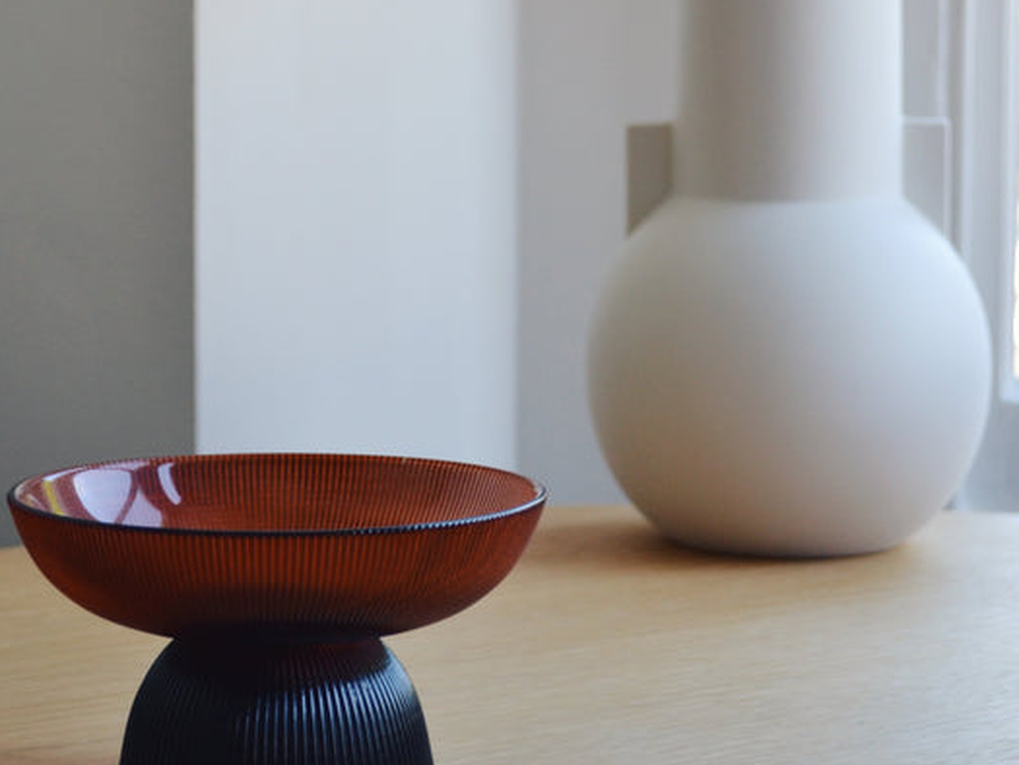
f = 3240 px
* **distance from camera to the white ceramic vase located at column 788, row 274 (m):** 1.3
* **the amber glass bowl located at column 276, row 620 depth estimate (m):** 0.9
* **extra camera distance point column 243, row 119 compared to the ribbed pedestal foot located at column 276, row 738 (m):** 0.5
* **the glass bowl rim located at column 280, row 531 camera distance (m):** 1.0
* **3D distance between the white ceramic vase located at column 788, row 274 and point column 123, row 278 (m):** 0.3
